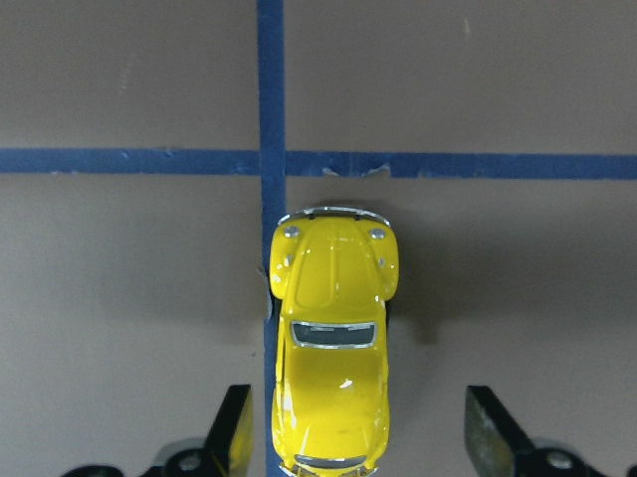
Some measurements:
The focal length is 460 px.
camera-to-spot at pixel <80, 222> distance: 7.4 inches
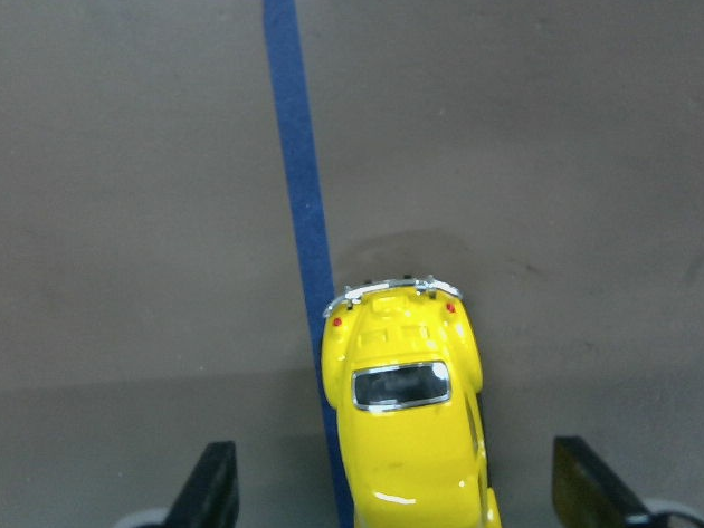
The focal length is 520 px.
camera-to-spot at pixel <62, 355> distance: 7.2 inches
